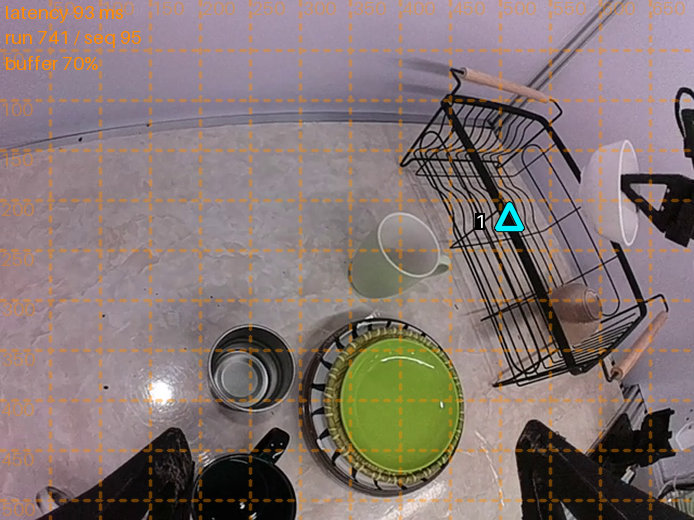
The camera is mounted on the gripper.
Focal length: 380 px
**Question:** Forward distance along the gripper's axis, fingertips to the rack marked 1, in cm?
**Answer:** ~36.1 cm

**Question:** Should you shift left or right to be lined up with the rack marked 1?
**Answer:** right

